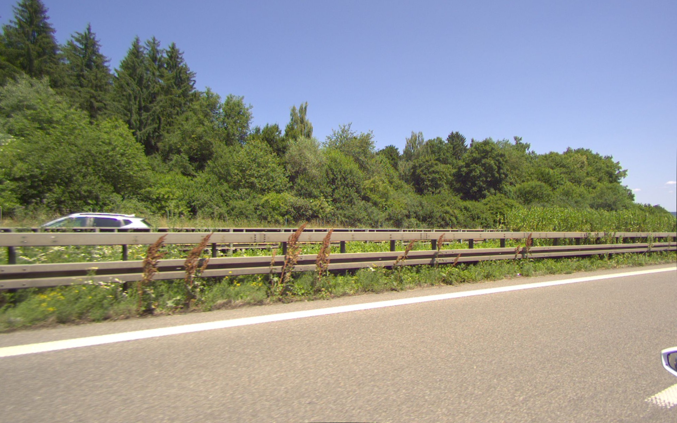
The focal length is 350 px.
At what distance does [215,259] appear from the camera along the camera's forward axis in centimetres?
589

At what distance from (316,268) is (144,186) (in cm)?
3134

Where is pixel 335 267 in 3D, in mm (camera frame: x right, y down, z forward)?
(-129, 1105, 7466)

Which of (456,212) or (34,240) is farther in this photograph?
(456,212)

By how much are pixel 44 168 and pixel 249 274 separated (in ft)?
94.4

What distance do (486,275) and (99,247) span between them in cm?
842

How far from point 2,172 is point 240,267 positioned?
101 ft

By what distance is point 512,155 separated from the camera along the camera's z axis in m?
69.9

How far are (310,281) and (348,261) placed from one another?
3.51ft

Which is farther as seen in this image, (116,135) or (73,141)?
(116,135)

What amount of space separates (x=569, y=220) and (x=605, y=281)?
406cm

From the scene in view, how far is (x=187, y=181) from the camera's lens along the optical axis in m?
35.3

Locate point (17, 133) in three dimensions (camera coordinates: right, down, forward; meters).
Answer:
(-27.23, -6.51, 29.18)

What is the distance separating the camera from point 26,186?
86.0ft

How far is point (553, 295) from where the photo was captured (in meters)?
6.71

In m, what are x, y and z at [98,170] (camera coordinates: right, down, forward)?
(-20.38, -3.56, 29.15)

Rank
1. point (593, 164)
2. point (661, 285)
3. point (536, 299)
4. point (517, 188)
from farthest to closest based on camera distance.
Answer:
point (593, 164)
point (517, 188)
point (661, 285)
point (536, 299)

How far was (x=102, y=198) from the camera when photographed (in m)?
28.5

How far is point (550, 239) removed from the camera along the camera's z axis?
11379mm

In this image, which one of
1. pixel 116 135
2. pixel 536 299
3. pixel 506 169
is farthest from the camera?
pixel 506 169

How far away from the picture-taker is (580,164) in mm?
78364

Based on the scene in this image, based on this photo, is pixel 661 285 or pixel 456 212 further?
pixel 456 212

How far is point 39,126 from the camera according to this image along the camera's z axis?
97.1ft
